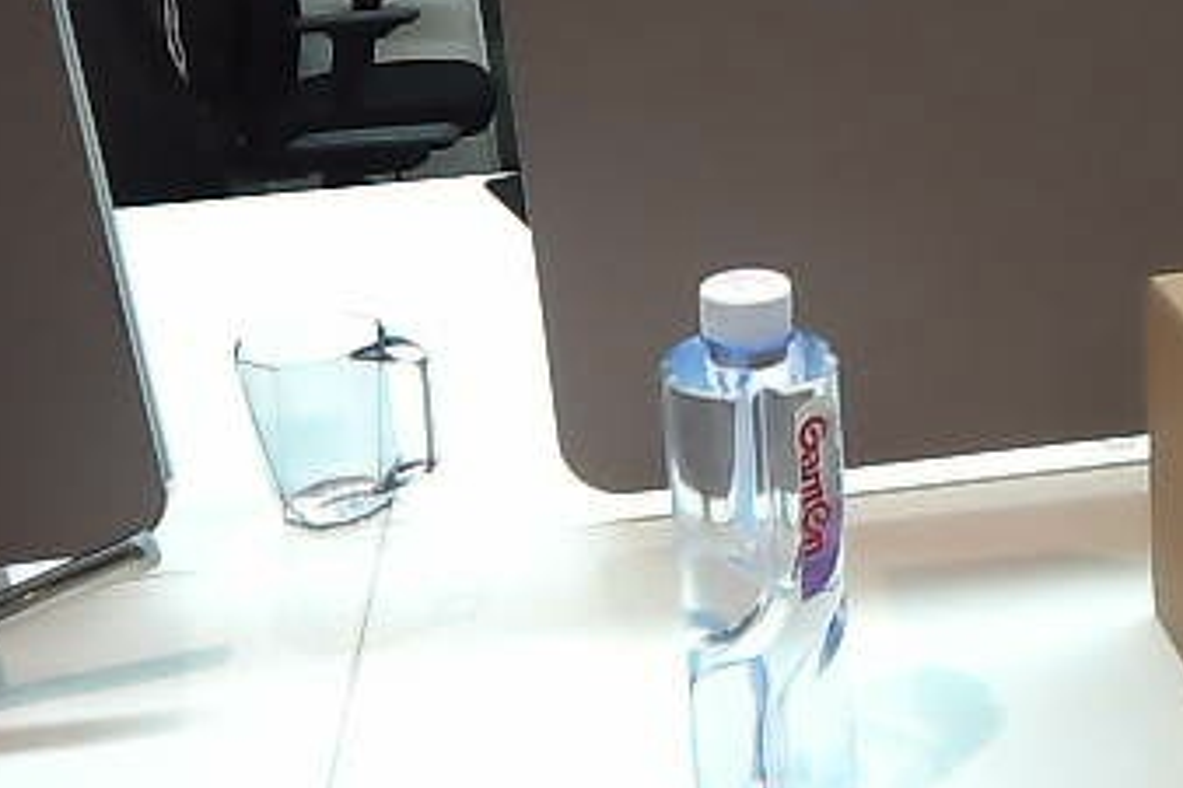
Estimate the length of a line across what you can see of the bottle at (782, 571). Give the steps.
True span ≈ 5.8 cm
Endpoints: (679, 577), (840, 568)
Apparent span = √((840 - 679)² + (577 - 568)²) = 161 px
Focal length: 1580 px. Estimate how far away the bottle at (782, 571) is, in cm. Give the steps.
Depth = focal length × true span / apparent span = 1580 × 5.8 / 161 = 56.9 cm
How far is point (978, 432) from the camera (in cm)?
87.7
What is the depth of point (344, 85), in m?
3.261
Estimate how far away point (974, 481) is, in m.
0.898
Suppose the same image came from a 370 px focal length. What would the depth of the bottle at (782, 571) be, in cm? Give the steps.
Depth = focal length × true span / apparent span = 370 × 5.8 / 161 = 13.3 cm
